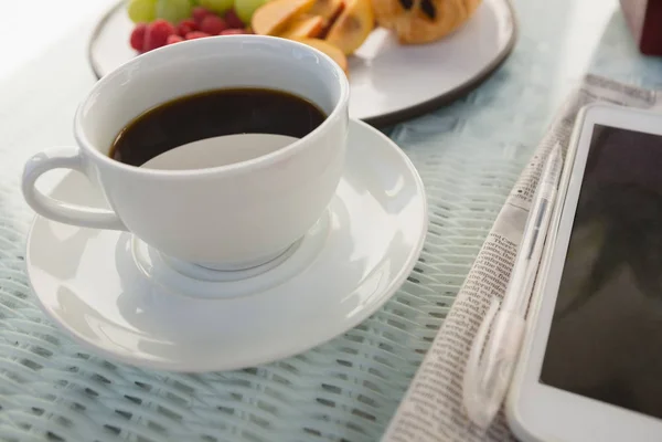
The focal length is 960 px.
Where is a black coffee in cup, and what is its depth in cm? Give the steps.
Pixel: (215, 122)
Edges: (114, 141), (317, 106)
Size in pixels = sqrt((317 - 114)**2 + (141 - 106)**2) = 206 px
Physical size ~ 8.1 cm
Distance = focal length * physical size / size in pixels = 960 * 8.1 / 206 = 37.7 cm
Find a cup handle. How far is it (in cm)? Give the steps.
Pixel: (59, 206)
Edges: (29, 159), (126, 229)
Size in pixels = sqrt((126 - 29)**2 + (229 - 159)**2) = 120 px
Physical size ~ 4.4 cm
Distance = focal length * physical size / size in pixels = 960 * 4.4 / 120 = 35.2 cm
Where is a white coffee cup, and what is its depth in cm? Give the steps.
Pixel: (214, 192)
Edges: (22, 188), (346, 128)
Size in pixels = sqrt((346 - 22)**2 + (188 - 128)**2) = 330 px
Physical size ~ 11.6 cm
Distance = focal length * physical size / size in pixels = 960 * 11.6 / 330 = 33.7 cm
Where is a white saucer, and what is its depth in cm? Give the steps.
Pixel: (235, 304)
Edges: (50, 314), (424, 238)
Size in pixels = sqrt((424 - 50)**2 + (314 - 238)**2) = 382 px
Physical size ~ 13.9 cm
Distance = focal length * physical size / size in pixels = 960 * 13.9 / 382 = 34.9 cm
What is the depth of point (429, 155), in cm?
44.1
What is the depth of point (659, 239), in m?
0.349
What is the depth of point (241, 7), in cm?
54.5
